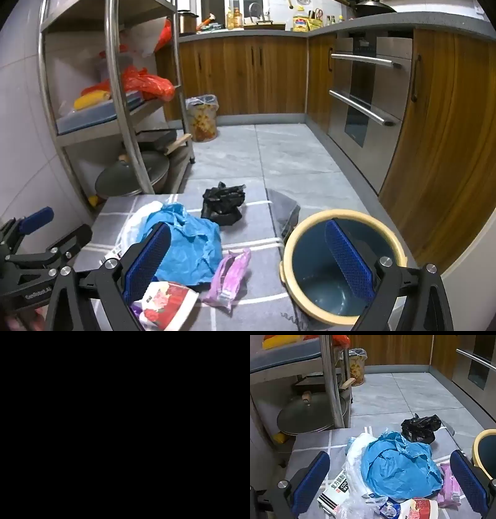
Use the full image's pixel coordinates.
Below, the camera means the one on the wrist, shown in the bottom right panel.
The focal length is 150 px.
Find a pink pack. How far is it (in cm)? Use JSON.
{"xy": [449, 486], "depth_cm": 26.5}
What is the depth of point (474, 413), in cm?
93.5
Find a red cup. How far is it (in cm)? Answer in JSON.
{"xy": [420, 517], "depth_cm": 21.7}
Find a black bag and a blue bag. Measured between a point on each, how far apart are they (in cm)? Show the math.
Black bag: pixel (421, 428), depth ≈ 39.4 cm
Blue bag: pixel (400, 466), depth ≈ 29.3 cm
Offset in the image plane ≈ 9.2 cm
Depth offset = 39.4 − 29.3 = 10.1 cm
Total distance = √(offset in the image plane² + depth offset²) = √(9.2² + 10.1²) = 13.7 cm
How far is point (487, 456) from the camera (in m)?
0.472
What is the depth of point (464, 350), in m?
0.953
